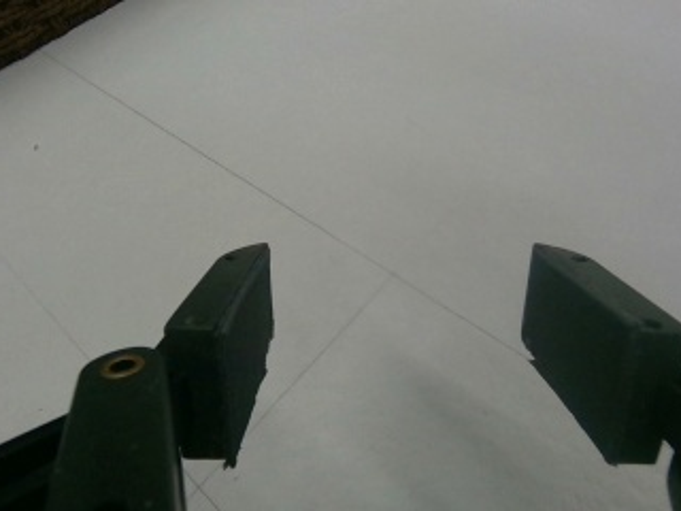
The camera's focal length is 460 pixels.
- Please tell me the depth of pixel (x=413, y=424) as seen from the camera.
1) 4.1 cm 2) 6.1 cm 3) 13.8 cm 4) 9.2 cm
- 3
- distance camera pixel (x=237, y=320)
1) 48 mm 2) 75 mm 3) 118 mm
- 2
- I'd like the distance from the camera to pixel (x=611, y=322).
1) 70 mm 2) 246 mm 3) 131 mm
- 1
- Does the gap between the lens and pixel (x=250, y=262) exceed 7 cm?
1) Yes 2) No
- 1
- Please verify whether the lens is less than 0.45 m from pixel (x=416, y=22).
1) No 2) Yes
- 2
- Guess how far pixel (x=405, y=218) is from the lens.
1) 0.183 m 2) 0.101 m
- 1
